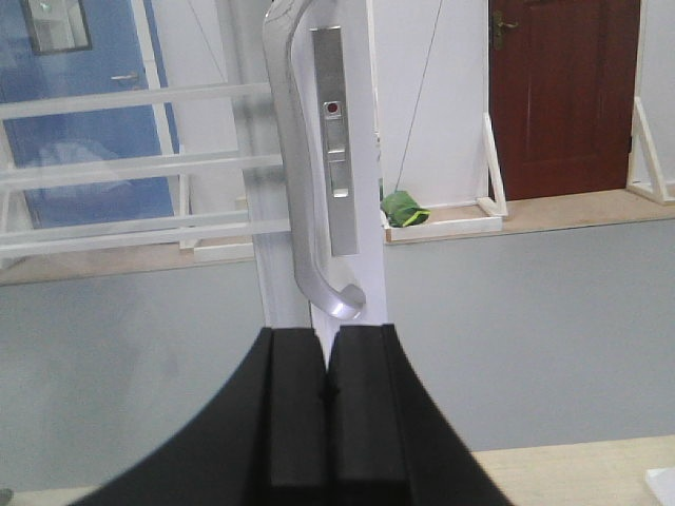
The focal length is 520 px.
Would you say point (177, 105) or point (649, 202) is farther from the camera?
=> Point (649, 202) is farther.
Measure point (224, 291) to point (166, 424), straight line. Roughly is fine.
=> I get 200 mm.
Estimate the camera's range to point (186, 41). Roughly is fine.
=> 493 mm from the camera.
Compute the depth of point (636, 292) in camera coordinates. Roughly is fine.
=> About 2050 mm from the camera.
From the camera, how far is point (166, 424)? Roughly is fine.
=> 623 mm.
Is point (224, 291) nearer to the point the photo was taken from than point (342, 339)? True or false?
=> False
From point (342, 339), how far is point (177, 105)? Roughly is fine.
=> I get 454 mm.
